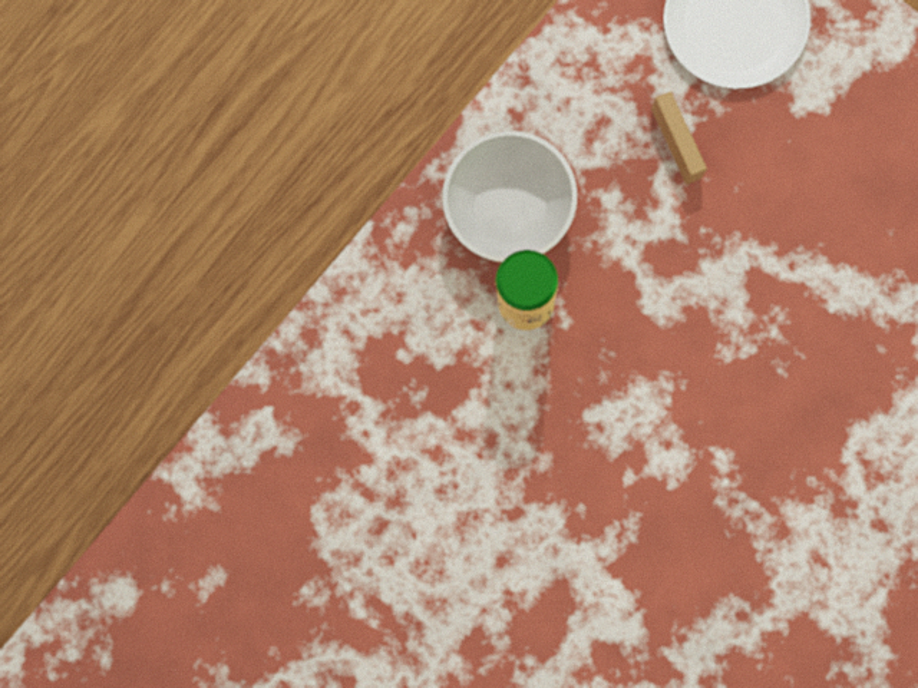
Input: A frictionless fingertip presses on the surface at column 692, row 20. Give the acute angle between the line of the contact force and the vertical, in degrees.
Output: 0
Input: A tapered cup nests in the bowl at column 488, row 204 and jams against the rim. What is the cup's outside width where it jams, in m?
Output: 0.12
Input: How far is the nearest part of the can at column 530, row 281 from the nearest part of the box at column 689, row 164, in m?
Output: 0.17
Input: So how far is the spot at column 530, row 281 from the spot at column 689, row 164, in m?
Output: 0.22
